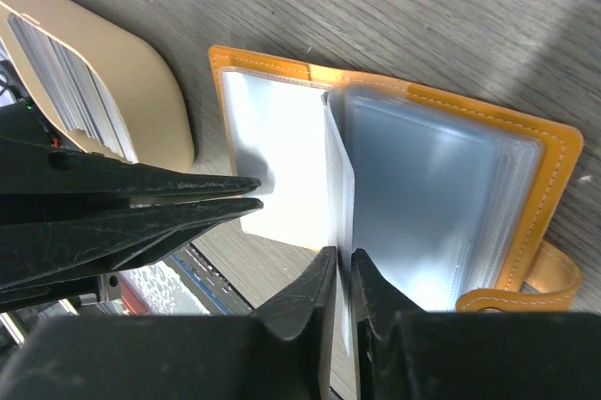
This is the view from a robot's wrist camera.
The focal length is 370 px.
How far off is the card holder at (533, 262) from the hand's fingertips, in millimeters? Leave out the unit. 71
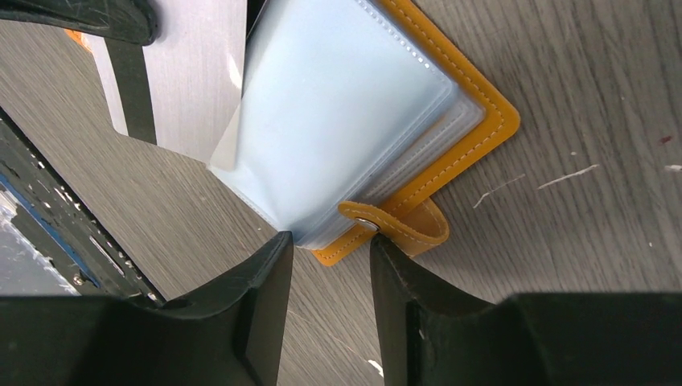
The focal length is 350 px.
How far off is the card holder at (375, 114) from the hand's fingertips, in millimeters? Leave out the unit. 63
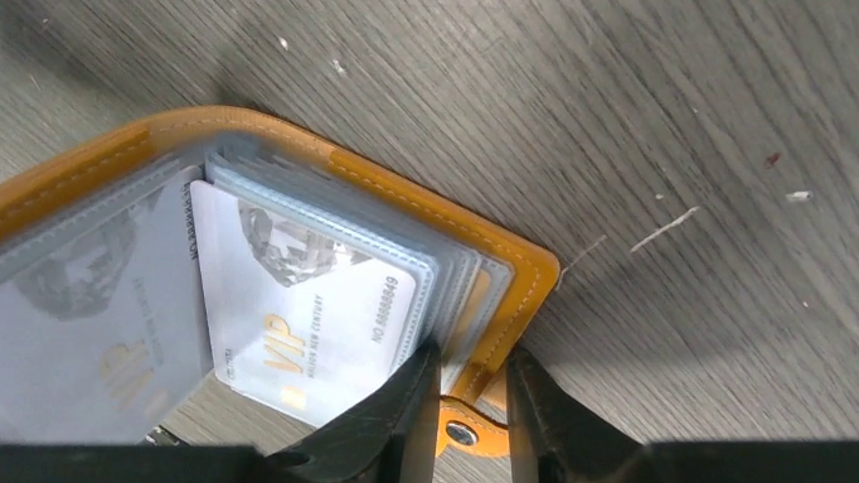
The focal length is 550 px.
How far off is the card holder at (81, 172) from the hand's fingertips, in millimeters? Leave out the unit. 95
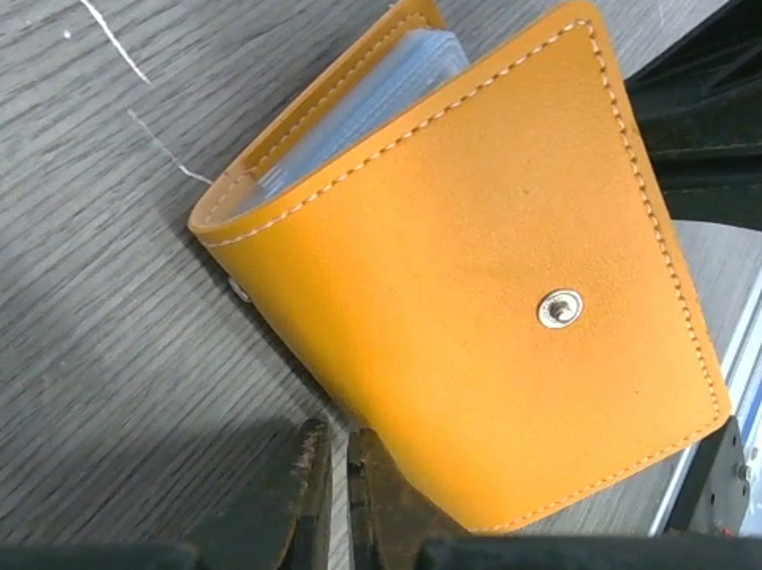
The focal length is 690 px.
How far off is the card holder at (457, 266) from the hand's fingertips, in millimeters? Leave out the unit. 48
